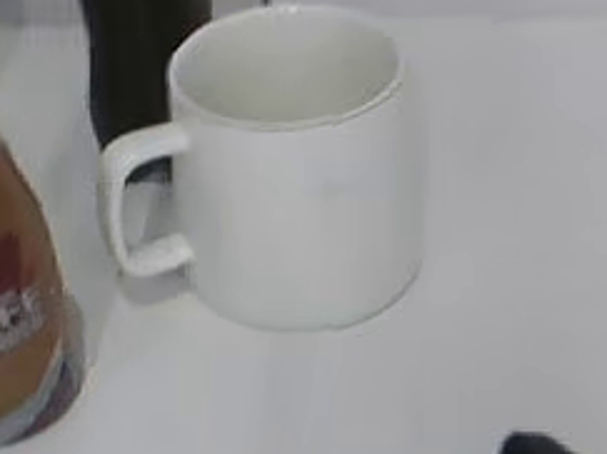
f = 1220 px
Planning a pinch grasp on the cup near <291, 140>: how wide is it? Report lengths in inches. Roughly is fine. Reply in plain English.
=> The physical width of the cup near <291, 140> comes out to 4 in.
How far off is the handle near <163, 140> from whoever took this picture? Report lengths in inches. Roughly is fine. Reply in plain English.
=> The distance from the camera to the handle near <163, 140> is 16 in.
